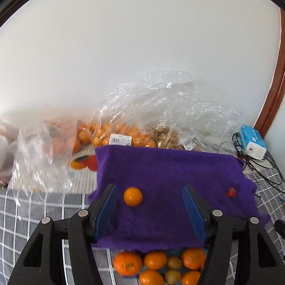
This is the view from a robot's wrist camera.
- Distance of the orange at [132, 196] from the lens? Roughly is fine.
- ~217 mm
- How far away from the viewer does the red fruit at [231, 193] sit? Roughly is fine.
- ~239 mm
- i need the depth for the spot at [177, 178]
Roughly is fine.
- ~284 mm
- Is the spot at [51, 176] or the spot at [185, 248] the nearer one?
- the spot at [185, 248]
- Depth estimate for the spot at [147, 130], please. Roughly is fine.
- ~361 mm
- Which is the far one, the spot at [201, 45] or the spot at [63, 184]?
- the spot at [201, 45]
